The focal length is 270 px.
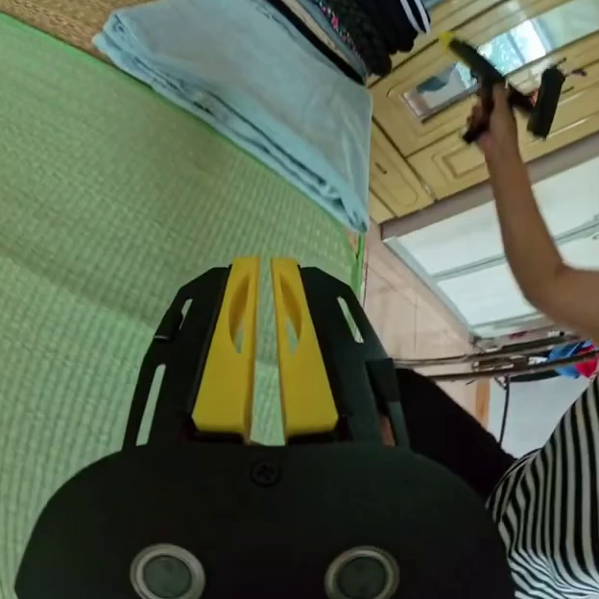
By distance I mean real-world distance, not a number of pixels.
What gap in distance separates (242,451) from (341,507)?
2.4 centimetres

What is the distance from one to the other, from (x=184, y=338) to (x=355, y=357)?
0.178 ft

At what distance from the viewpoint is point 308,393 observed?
74mm

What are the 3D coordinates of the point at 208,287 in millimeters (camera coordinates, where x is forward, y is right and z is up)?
(100, -35, 4)

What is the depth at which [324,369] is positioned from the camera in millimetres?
80

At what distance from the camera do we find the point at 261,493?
0.154ft

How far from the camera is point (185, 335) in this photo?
0.082 m

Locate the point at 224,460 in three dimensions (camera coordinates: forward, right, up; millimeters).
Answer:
(51, -15, -35)

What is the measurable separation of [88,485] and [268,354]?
0.245 m

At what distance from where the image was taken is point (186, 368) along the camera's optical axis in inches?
2.91

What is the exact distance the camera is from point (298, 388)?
0.075 m

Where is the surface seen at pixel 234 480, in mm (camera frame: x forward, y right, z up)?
(48, -12, -38)

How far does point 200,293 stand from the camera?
3.82 inches

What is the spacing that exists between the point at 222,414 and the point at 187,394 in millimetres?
11

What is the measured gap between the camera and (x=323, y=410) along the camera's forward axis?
0.230 feet

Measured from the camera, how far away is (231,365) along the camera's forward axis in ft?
0.256

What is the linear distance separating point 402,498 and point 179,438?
2.10 inches
